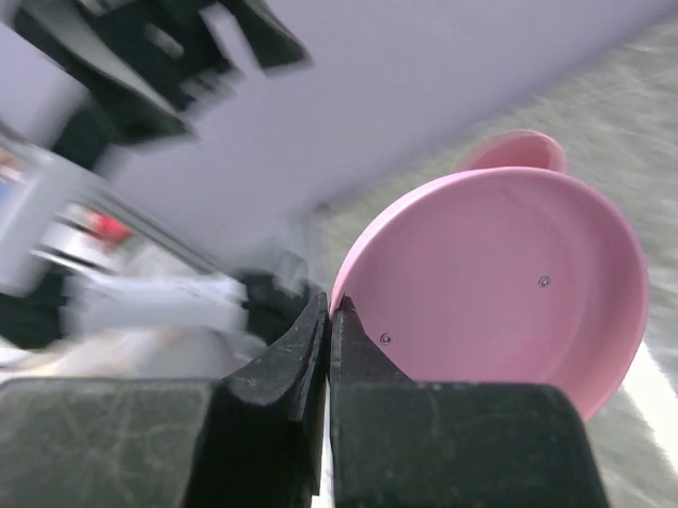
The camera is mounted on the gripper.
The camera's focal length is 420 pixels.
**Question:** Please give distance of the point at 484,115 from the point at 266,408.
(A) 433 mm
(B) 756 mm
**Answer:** B

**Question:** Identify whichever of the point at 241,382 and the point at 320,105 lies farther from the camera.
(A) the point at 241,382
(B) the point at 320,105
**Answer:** B

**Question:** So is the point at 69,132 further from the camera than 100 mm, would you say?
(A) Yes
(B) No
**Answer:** A

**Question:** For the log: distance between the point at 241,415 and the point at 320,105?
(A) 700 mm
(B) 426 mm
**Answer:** A

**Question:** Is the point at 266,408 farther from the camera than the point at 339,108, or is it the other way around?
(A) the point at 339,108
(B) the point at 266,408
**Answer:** A

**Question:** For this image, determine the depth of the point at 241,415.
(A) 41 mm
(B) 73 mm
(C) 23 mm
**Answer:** A

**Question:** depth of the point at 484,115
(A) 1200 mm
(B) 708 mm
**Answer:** B

